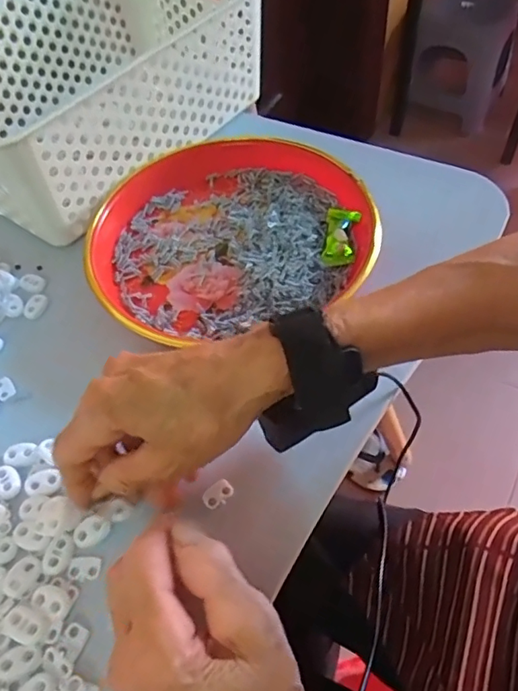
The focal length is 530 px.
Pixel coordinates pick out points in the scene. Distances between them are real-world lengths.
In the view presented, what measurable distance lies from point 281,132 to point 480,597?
0.442m

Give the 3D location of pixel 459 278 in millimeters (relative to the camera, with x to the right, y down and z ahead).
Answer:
(96, -32, 251)

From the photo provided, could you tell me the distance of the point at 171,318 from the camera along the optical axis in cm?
38.6

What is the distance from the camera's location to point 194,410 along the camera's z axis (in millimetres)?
241

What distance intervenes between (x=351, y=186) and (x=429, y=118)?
4.817 ft

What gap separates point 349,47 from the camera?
191.1 cm

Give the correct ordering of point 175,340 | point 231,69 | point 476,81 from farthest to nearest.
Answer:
point 476,81 > point 231,69 > point 175,340

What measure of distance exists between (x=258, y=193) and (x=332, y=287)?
0.120 meters

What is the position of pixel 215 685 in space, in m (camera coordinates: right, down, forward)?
(-0.017, 0.132, 0.205)

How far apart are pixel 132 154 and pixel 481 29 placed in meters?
1.505

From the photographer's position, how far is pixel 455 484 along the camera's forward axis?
1.112m

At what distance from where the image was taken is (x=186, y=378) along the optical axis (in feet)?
0.812

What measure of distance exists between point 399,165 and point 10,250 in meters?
0.352

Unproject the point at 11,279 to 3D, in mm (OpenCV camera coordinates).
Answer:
(-196, -53, 418)

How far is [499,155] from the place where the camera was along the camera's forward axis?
1665 millimetres

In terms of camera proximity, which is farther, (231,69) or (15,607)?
(231,69)

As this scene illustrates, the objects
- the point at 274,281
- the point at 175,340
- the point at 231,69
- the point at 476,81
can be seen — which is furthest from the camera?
the point at 476,81

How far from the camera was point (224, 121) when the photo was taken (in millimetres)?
512

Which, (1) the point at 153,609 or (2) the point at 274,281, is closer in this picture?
(1) the point at 153,609

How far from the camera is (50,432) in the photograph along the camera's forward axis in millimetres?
346

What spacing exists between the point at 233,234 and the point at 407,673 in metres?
0.375

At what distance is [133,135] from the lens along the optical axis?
16.87 inches

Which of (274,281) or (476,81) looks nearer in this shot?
(274,281)
